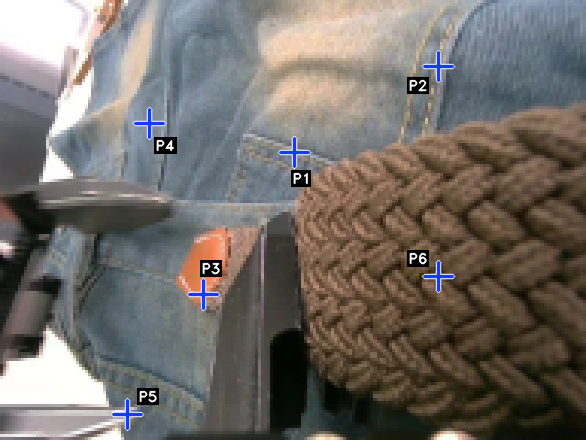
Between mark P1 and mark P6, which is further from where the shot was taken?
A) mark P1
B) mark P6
A
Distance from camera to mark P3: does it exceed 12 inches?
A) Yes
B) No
B
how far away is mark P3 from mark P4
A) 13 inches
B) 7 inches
B
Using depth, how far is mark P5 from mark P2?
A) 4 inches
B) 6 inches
B
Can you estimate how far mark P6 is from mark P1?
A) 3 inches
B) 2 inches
A
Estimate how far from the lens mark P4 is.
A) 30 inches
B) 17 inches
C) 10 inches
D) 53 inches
C
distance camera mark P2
4 inches
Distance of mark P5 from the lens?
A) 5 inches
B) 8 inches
A
